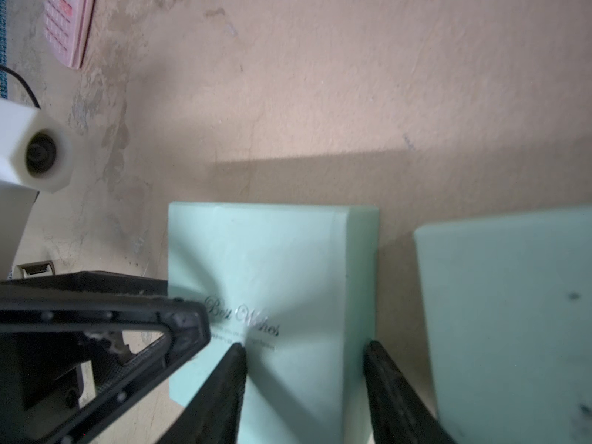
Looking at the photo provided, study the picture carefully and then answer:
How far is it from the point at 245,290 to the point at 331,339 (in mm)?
37

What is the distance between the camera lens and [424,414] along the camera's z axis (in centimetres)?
6.3

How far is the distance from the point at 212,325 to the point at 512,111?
0.441ft

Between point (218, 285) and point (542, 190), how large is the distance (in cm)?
12.0

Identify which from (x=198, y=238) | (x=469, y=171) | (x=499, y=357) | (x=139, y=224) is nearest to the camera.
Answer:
(x=499, y=357)

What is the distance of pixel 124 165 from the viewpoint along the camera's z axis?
0.212 meters

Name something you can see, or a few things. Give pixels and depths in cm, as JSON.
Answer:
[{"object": "box", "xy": [260, 269], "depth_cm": 9.3}]

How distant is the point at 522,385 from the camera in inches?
2.35

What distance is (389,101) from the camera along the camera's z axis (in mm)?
102

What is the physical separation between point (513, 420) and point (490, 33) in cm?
11.0

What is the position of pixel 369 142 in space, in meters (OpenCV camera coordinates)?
(0.032, -0.032, 0.106)

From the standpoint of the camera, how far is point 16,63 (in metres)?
0.352

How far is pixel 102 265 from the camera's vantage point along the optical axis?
0.239m

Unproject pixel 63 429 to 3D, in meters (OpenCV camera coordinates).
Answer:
(-0.075, 0.063, 0.083)

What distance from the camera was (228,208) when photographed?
103mm

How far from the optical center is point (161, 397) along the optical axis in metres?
0.195

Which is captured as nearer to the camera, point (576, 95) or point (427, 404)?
point (576, 95)

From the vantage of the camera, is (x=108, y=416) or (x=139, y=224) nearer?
(x=108, y=416)
